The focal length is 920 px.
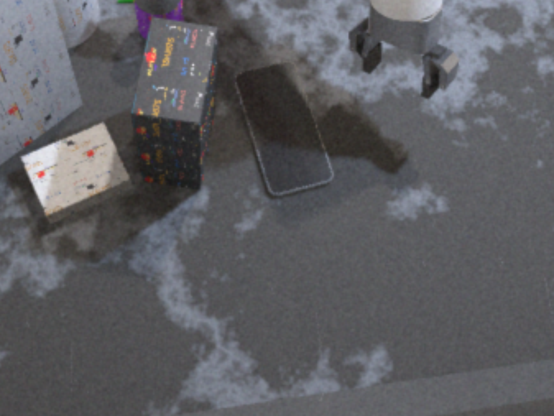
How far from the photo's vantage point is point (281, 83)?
1.014 meters

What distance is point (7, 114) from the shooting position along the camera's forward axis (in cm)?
89.6

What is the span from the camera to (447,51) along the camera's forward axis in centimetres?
88.9

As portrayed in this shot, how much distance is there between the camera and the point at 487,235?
98.2 cm

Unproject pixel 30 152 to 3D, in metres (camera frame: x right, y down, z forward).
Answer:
(-0.262, -0.060, 0.976)

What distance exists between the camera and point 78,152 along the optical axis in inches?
37.41

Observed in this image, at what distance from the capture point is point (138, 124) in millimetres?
833

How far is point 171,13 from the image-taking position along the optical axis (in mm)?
963

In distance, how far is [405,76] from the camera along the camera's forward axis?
1037mm

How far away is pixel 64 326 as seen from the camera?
0.919 meters
